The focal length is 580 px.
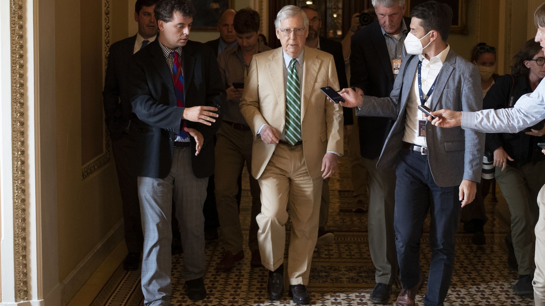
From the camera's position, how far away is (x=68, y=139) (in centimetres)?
368

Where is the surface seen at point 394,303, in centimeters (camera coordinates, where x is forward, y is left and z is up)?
(373, -79, -98)

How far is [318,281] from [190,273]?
0.93m

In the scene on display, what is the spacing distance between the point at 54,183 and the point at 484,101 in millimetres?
2896

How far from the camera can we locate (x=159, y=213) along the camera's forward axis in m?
3.52

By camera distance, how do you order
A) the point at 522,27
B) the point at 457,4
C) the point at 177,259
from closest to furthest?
the point at 177,259 → the point at 522,27 → the point at 457,4

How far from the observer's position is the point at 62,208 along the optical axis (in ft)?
11.9

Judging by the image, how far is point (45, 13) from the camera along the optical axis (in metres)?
3.20

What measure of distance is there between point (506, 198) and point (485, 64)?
149 centimetres

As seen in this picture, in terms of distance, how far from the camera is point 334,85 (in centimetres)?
363

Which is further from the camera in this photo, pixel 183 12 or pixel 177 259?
pixel 177 259

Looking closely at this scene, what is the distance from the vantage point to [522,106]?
2.91 meters

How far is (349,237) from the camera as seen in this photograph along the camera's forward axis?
5199 millimetres

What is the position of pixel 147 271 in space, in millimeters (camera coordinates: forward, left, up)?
(3535, 770, -731)

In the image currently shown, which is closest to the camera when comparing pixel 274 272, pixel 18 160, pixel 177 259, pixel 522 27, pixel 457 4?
pixel 18 160

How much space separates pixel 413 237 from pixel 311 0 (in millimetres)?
8041

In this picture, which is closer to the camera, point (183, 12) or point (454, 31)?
point (183, 12)

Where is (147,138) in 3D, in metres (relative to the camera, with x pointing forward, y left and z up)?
(3.49, 0.76, 0.09)

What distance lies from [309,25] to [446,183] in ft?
6.14

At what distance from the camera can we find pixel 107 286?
3980 mm

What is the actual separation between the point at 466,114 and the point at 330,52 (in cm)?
165

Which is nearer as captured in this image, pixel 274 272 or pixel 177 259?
pixel 274 272

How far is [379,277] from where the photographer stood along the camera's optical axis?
384 cm
